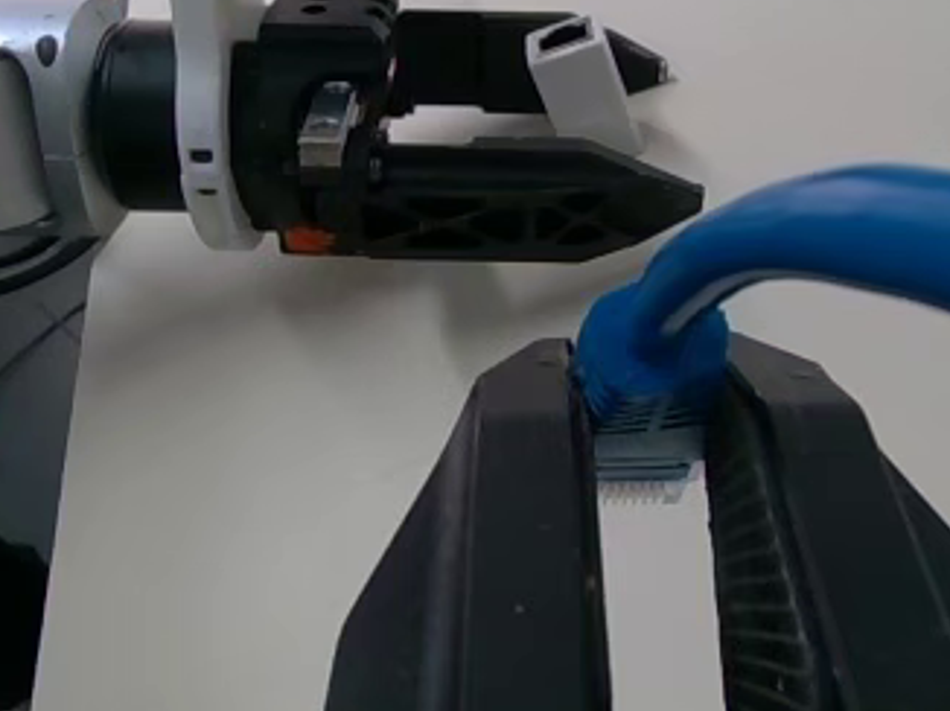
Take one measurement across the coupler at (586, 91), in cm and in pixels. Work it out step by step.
Real size ≈ 2.0 cm
Edges: (542, 107), (622, 79)
Size in pixels = √((622 − 542)² + (107 − 79)²) = 85 px
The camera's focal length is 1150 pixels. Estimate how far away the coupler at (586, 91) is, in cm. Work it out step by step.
Depth = focal length × real size ÷ size in pixels = 1150 × 2.0 ÷ 85 = 27.1 cm
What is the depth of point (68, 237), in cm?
28.8
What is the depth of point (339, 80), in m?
0.26
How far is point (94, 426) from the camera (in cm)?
29.0
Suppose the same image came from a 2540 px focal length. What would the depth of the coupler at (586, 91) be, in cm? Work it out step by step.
Depth = focal length × real size ÷ size in pixels = 2540 × 2.0 ÷ 85 = 59.8 cm
